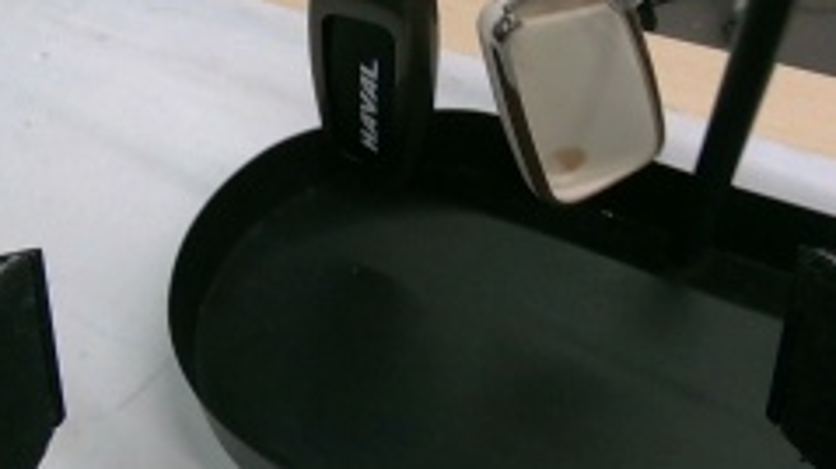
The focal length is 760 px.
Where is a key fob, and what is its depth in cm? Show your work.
Position in the image: (372, 8)
Opposite edges: (309, 7), (435, 7)
Span in pixels = 435 - 309 = 126 px
Actual span ≈ 3.7 cm
Depth = focal length · actual span / span in pixels = 760 · 3.7 / 126 = 22.3 cm
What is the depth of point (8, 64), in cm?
39.2
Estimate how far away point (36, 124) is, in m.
0.356
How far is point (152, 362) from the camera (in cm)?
26.1
